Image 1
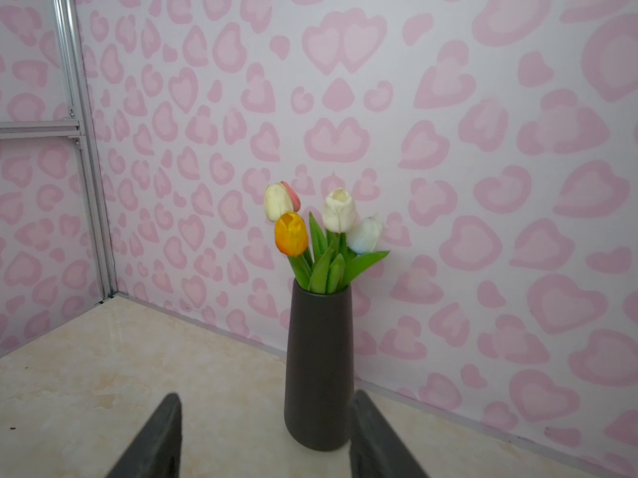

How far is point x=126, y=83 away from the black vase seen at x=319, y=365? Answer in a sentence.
The distance is about 25.0 in.
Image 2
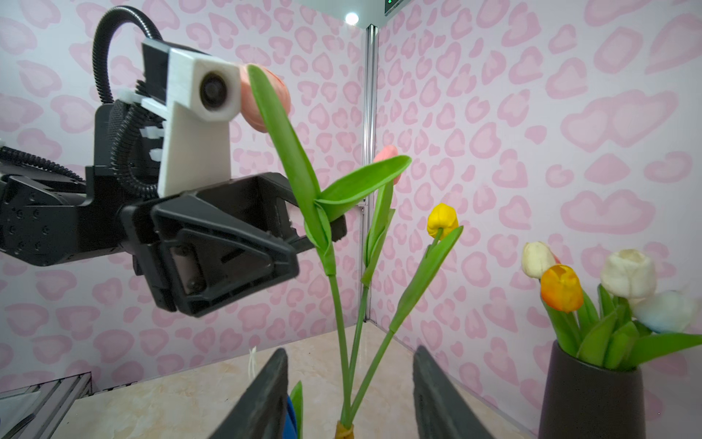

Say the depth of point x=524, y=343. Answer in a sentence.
The depth is 18.3 in.
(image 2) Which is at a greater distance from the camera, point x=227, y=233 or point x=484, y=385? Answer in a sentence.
Point x=484, y=385 is further away.
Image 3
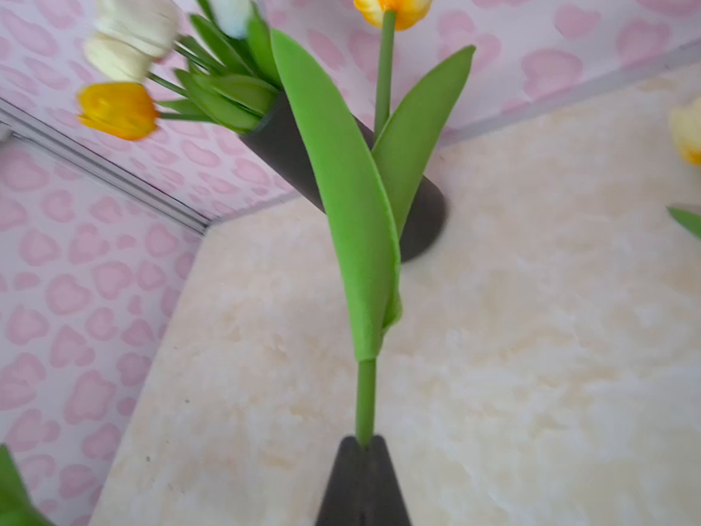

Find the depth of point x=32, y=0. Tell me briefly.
Roughly 19.1 in.
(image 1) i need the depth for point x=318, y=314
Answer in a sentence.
The depth is 15.4 in.
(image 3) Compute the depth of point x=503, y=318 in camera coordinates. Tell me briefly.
Depth: 13.4 in.
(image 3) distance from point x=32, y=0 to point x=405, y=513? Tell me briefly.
Somewhere around 26.3 in.
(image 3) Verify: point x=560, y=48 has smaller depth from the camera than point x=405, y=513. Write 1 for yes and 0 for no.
0
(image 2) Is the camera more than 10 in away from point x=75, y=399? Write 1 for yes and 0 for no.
1
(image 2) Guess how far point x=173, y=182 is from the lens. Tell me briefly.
About 6.1 in from the camera.
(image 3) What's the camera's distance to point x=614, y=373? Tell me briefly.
Approximately 10.7 in.
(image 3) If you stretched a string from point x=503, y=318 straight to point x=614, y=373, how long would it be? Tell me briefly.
Straight line: 3.4 in.
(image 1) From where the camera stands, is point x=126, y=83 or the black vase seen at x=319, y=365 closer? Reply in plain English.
The black vase seen at x=319, y=365, by the look of it.
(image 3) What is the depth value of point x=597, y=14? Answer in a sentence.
That's 13.0 in.
